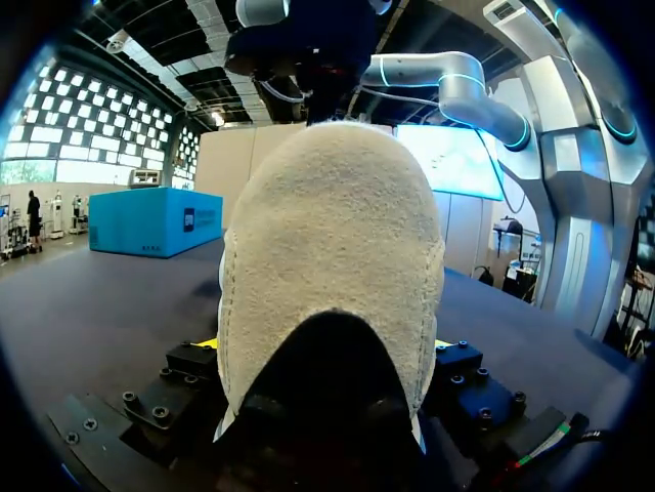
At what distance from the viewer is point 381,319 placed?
62mm

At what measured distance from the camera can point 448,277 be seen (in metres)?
0.396

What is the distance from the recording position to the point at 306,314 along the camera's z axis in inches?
2.43

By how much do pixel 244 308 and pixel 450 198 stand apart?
273.5 centimetres

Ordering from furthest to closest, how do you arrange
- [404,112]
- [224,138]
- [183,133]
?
1. [183,133]
2. [404,112]
3. [224,138]

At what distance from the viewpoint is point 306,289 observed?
6.3 cm

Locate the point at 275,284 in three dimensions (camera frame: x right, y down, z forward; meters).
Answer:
(-0.015, 0.010, 0.064)

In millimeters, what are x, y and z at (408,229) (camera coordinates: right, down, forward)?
(28, -7, 68)

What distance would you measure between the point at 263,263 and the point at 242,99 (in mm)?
6084

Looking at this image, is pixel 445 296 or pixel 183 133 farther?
pixel 183 133

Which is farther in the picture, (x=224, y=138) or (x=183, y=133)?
(x=183, y=133)

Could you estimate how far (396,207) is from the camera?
0.222 feet

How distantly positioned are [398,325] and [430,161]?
205.5 cm

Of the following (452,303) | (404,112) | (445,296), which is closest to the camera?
(452,303)

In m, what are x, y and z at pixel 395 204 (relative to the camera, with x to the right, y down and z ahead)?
(0.023, -0.015, 0.068)

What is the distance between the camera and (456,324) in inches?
7.76

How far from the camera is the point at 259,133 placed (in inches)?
87.75

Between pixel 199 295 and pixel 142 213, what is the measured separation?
274 mm

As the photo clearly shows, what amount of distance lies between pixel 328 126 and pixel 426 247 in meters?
0.057

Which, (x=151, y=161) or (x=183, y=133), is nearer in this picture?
(x=151, y=161)

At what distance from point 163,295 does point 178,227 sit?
9.71 inches

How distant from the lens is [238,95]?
4.273 m

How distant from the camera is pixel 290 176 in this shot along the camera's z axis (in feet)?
0.225
